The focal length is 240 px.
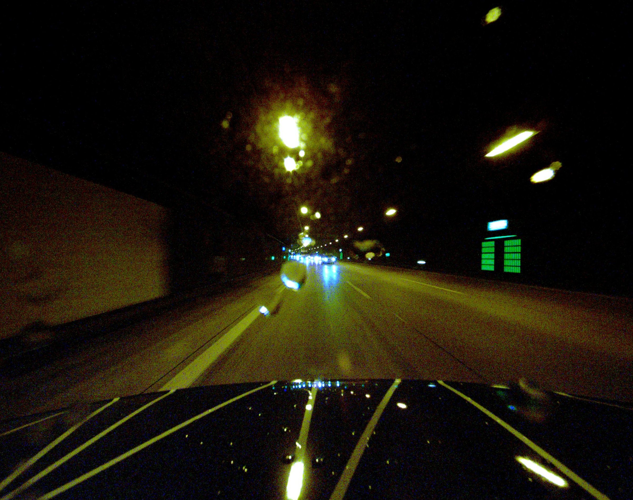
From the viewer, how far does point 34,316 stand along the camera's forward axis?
4.63 meters

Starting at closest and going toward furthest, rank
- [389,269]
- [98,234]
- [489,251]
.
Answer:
[98,234], [489,251], [389,269]

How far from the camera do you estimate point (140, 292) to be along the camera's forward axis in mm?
7427

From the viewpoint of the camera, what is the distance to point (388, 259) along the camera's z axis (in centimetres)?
3402

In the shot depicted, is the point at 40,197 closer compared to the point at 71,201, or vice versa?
the point at 40,197

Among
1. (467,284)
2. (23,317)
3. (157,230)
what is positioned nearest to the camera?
(23,317)

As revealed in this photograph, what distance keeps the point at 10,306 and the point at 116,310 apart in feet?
7.74

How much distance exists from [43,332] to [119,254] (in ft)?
8.08

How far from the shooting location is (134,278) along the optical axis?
720 cm

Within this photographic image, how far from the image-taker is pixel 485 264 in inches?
588

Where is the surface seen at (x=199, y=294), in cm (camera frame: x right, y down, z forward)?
(-513, 198, 1051)

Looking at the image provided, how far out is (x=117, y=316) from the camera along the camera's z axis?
21.6 feet

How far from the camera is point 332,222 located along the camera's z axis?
2485 cm

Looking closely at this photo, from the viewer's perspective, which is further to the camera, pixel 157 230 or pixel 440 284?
pixel 440 284

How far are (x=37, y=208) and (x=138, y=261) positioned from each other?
113 inches

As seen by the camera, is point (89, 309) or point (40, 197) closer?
point (40, 197)

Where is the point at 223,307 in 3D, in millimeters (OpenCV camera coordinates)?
(-3279, 2015, 8383)

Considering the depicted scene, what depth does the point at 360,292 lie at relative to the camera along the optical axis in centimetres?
1040

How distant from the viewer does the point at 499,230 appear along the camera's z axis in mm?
13505

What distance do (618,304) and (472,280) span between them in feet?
20.7

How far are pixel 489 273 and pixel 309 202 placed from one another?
11.9m

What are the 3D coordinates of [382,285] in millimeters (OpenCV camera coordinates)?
(3419, 1843, 12365)

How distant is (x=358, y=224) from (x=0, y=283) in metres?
24.7
